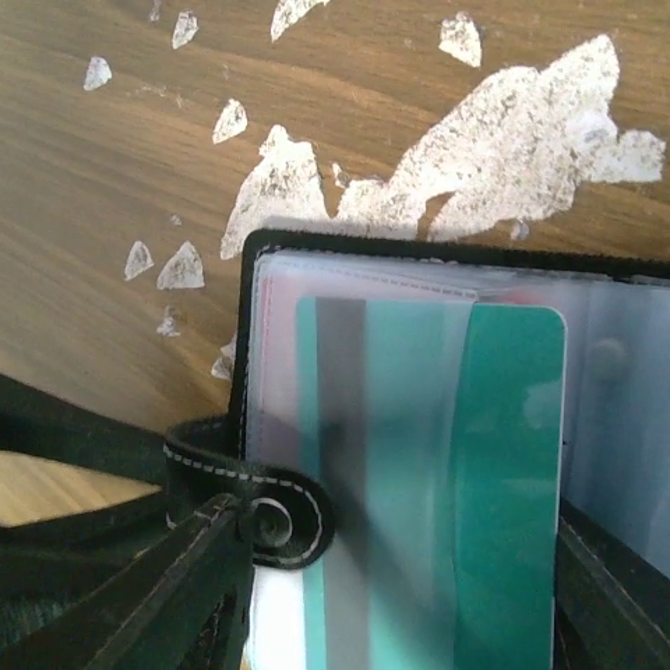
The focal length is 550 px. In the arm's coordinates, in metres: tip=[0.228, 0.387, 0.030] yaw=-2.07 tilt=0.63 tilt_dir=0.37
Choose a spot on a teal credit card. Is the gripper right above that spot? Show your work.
Teal credit card: at (507, 461)
Going straight down, the gripper lands at: (386, 524)
Offset right in the image ≈ 0.023 m
Offset up in the image ≈ 0.016 m
Image right, in the arm's axes = (cos(yaw), sin(yaw)) = (cos(-2.07), sin(-2.07)) = (-0.479, -0.878)
Image up, in the arm's axes = (-sin(yaw), cos(yaw)) = (0.878, -0.479)
Move = offset right · image right + offset up · image up = 0.023 · (-0.479, -0.878) + 0.016 · (0.878, -0.479) = (0.003, -0.028) m
Target = tip + move = (0.228, 0.387) + (0.003, -0.028) = (0.231, 0.359) m
Distance to move = √(0.003² + (-0.028)²) = 0.028 m
Lined up (within 0.02 m)? 0.028 ≥ 0.02, so no
